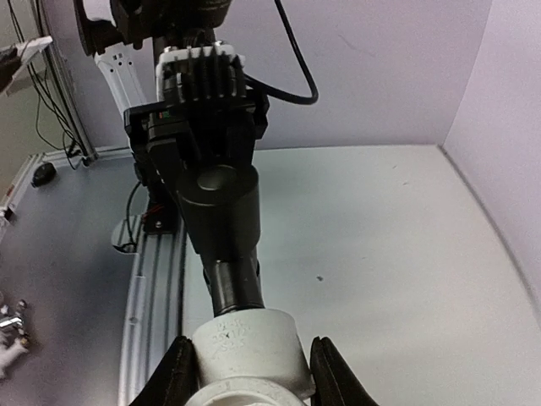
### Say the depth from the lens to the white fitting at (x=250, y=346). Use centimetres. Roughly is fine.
8

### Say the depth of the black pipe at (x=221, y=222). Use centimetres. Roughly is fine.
10

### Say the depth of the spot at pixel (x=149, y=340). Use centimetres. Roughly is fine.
40

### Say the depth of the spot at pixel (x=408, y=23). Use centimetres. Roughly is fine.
53

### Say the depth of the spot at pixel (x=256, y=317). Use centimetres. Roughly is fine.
8

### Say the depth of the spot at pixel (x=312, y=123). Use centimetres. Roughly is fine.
72

